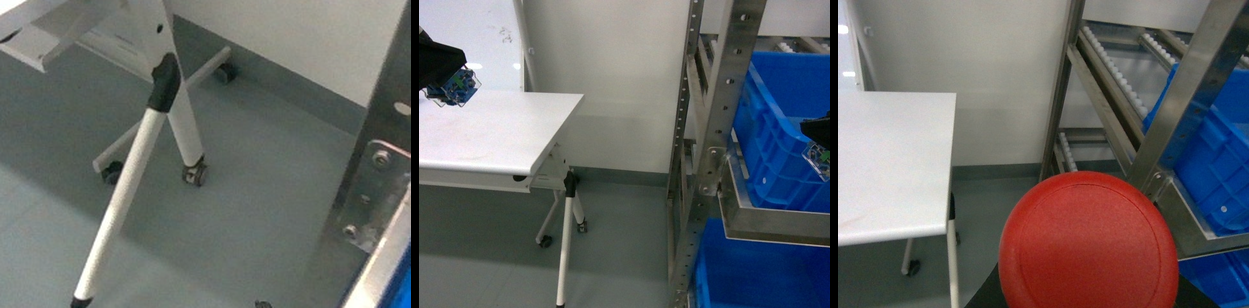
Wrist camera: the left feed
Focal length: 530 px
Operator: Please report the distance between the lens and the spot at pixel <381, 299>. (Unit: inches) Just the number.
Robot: 13
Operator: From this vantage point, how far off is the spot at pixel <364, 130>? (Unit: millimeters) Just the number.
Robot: 377
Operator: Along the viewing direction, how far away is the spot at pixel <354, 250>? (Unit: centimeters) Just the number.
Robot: 46
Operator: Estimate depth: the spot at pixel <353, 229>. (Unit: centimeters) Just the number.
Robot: 44
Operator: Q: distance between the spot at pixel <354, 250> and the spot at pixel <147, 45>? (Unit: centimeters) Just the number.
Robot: 59
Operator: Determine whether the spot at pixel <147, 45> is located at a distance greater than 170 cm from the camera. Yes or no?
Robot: No
